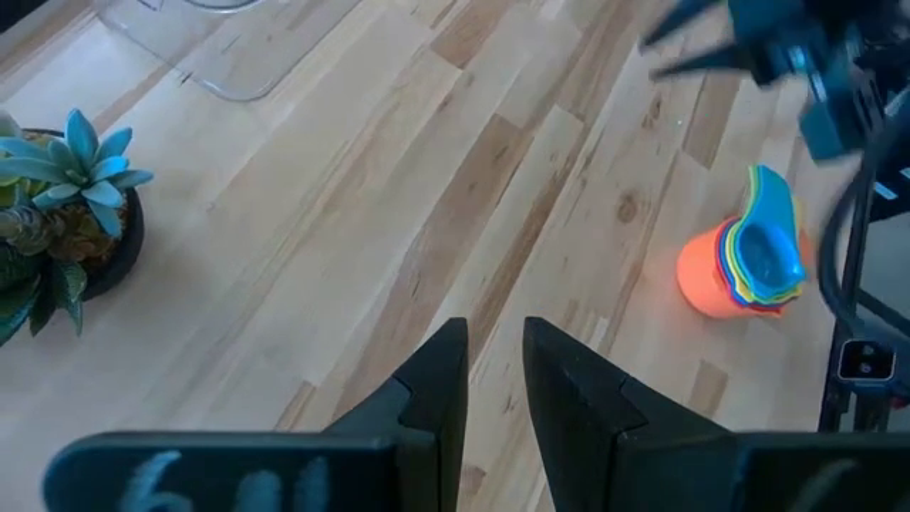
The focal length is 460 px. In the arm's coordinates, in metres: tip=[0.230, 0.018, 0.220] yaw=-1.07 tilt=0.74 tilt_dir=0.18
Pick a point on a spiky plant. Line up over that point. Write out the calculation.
Spiky plant: at (80, 164)
Where the gripper would land: (381, 396)
Gap right in the picture ~ -0.169 m
Gap up in the picture ~ 0.104 m
Picture right, in the arm's axes = (cos(yaw), sin(yaw)) = (cos(-1.07), sin(-1.07)) = (0.480, -0.877)
Picture up, in the arm's axes = (-sin(yaw), cos(yaw)) = (0.877, 0.480)
Move = gap right * picture right + gap up * picture up = -0.169 * (0.480, -0.877) + 0.104 * (0.877, 0.480) = (0.010, 0.198) m
Goal = tip + move = (0.230, 0.018) + (0.010, 0.198) = (0.240, 0.216) m
Distance to move = sqrt(0.010**2 + 0.198**2) = 0.198 m
Lined up before moving (within 0.02 m)? 0.198 >= 0.02, so no
